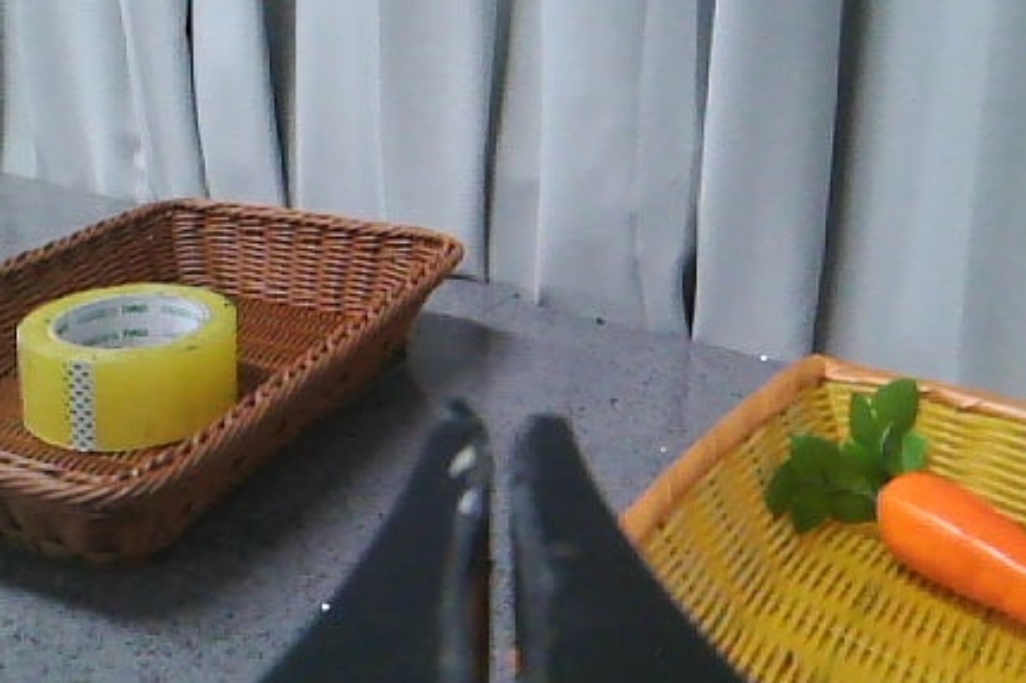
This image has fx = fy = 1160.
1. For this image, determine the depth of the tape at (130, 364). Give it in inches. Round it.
It's 23 inches away.
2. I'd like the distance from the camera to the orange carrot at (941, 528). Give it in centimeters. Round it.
About 49 centimeters from the camera.
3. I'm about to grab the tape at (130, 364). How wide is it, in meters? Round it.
Around 0.11 meters, I'd say.
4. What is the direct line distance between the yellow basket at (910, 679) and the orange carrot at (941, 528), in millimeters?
The distance is about 67 millimeters.
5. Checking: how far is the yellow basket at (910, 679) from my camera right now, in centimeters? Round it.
Estimated at 44 centimeters.
